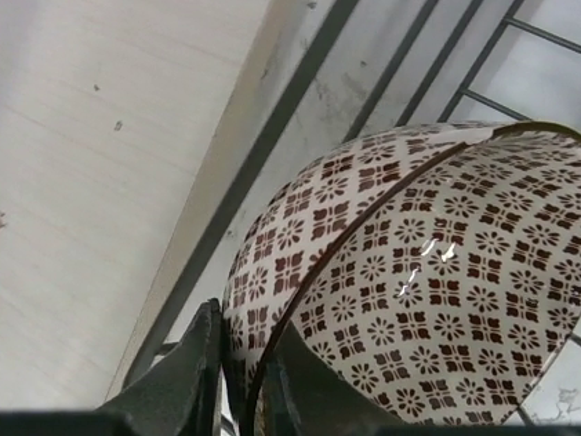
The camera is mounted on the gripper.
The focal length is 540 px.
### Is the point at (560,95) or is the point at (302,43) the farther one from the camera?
point at (302,43)

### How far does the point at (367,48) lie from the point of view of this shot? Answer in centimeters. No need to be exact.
25

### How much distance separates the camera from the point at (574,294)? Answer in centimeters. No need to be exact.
17

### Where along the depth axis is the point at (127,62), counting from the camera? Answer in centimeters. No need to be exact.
22

